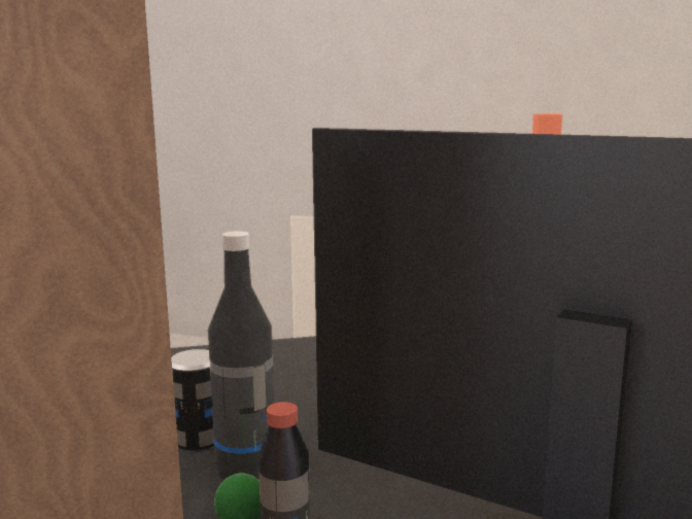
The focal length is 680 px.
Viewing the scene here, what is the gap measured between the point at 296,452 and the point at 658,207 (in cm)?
39.6

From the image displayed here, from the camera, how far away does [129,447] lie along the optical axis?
392 millimetres

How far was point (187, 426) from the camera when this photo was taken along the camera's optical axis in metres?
0.893

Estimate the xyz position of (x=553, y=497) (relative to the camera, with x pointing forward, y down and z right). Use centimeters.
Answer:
(59.7, 20.9, 18.2)

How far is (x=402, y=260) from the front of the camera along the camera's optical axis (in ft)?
2.152

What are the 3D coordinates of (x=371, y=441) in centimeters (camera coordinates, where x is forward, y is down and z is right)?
(72.1, 19.1, 2.7)

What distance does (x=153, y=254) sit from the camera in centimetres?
37.2

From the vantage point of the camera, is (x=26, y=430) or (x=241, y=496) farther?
(x=241, y=496)

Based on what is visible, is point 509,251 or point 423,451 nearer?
point 509,251

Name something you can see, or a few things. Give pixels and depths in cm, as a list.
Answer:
- can [193,401]: 88.4 cm
- bottle [239,365]: 79.6 cm
- ball [238,497]: 72.3 cm

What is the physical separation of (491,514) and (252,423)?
293 millimetres

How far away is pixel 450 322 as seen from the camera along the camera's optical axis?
0.643 meters

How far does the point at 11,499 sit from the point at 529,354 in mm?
419

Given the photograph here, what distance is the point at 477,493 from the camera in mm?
667

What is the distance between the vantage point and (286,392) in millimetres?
1081

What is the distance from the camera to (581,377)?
561 mm

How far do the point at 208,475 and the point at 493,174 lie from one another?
1.714 feet
